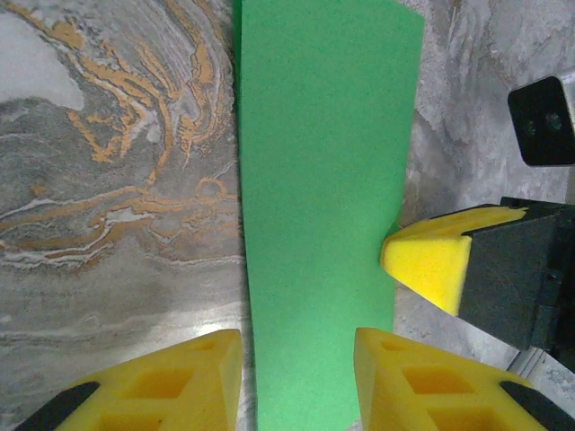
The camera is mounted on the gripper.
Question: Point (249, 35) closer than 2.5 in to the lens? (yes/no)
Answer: No.

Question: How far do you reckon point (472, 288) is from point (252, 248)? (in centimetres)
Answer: Approx. 9.5 cm.

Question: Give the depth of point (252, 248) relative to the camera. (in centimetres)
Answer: Approx. 11.7 cm.

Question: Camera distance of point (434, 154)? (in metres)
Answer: Approx. 0.194 m.

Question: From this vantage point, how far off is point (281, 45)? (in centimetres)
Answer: Approx. 11.0 cm.

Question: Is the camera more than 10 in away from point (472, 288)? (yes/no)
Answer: No.

